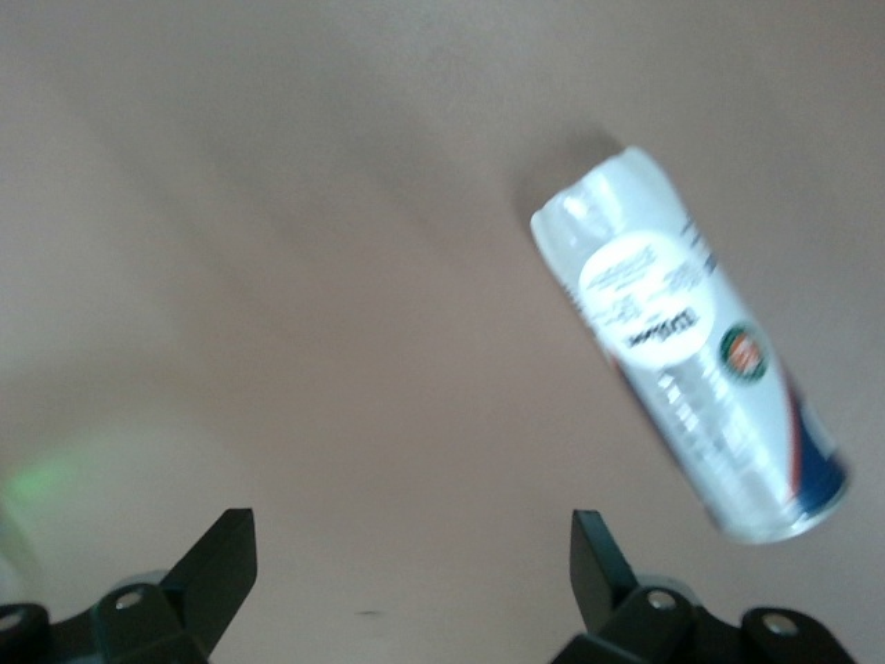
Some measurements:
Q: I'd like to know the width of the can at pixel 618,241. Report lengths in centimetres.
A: 6.8 centimetres
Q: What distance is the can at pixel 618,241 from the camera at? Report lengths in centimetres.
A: 26.0 centimetres
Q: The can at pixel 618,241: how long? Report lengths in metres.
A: 0.205 metres
